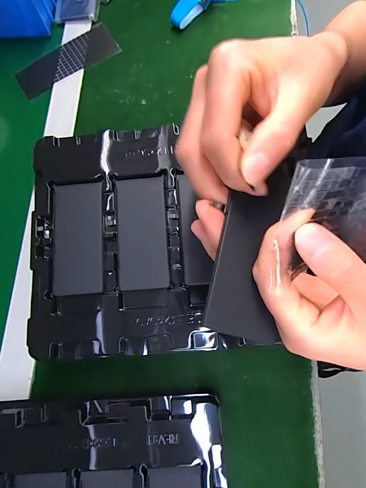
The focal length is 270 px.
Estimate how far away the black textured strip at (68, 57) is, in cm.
38.1
